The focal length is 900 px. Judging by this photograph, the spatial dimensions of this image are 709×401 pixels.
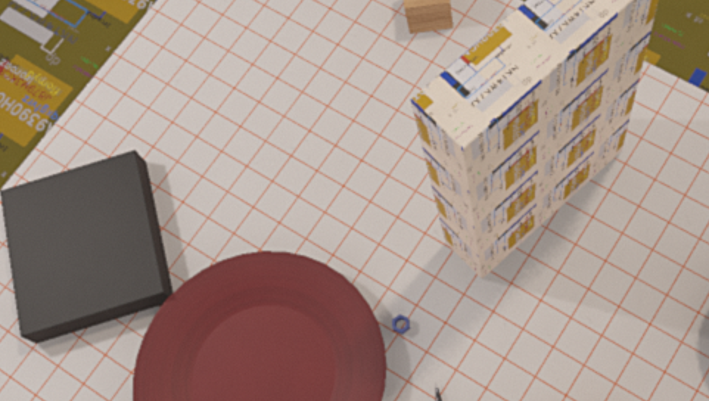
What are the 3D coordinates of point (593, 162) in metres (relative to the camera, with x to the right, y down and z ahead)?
(0.229, -0.037, 0.852)

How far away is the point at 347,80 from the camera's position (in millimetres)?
980

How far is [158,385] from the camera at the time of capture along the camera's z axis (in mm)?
874

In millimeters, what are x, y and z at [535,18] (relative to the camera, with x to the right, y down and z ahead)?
(127, -128, 629)

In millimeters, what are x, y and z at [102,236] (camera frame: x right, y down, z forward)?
(-246, 36, 924)

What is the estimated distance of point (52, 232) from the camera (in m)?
0.935

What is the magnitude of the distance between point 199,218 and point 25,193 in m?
0.174

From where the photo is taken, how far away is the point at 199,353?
0.889m

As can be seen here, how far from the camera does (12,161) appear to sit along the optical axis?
1.981 metres

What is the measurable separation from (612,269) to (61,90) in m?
1.493

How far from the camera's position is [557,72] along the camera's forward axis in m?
0.622

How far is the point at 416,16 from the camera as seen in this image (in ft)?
3.149

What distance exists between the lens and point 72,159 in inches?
39.36

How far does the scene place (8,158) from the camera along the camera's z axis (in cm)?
198.6
